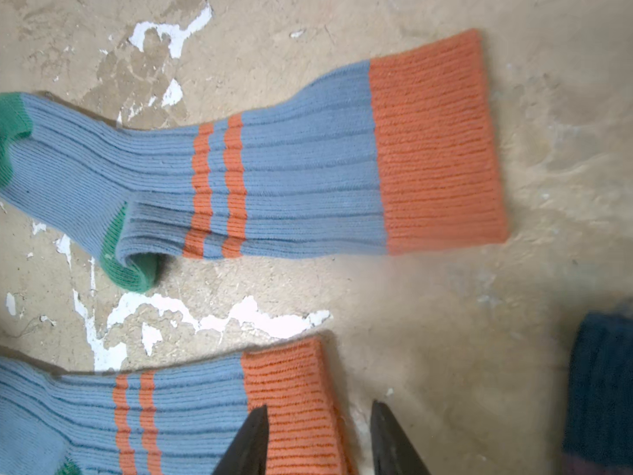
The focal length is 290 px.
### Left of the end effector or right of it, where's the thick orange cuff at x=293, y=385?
left

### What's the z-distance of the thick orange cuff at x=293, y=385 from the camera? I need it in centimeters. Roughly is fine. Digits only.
12

